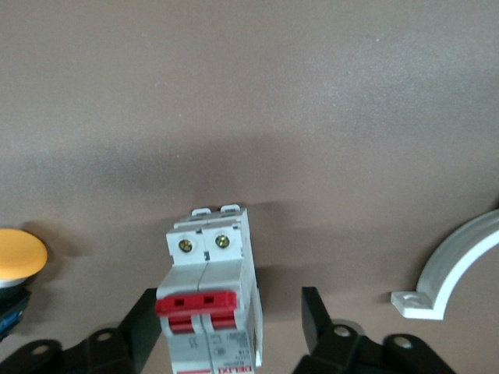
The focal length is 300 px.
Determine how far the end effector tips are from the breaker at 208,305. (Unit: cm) 4.8 cm
